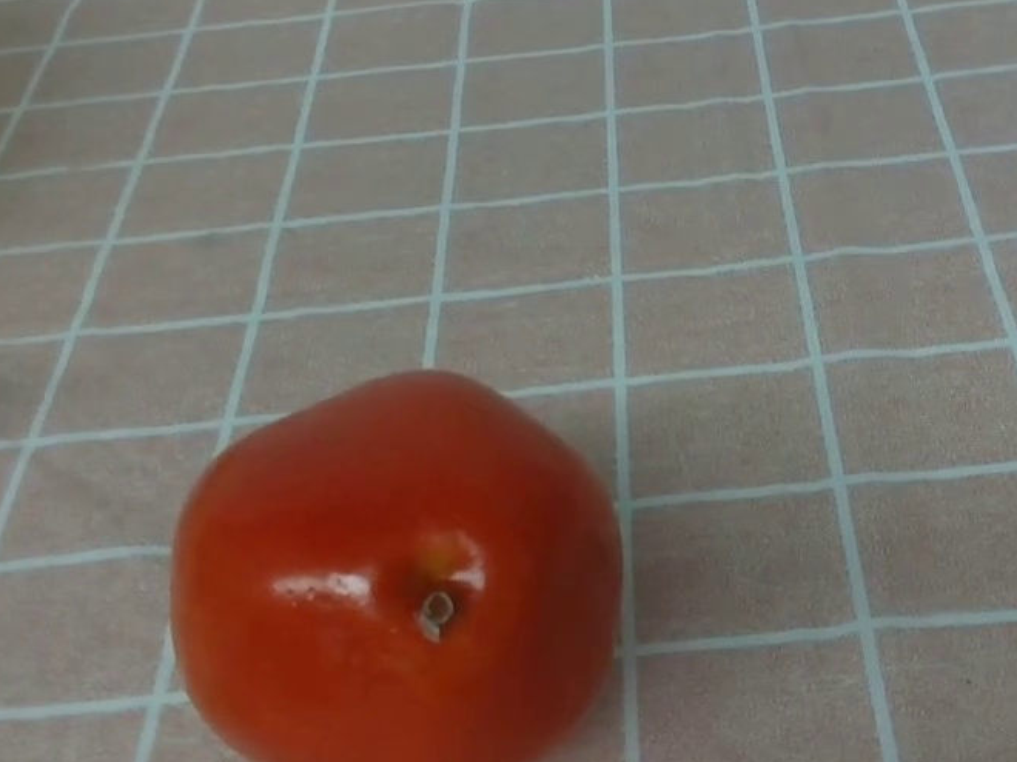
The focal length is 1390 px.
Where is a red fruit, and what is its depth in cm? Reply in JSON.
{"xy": [398, 590], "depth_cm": 21.6}
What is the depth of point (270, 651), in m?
0.220
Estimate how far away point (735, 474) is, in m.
0.319
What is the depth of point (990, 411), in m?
0.326
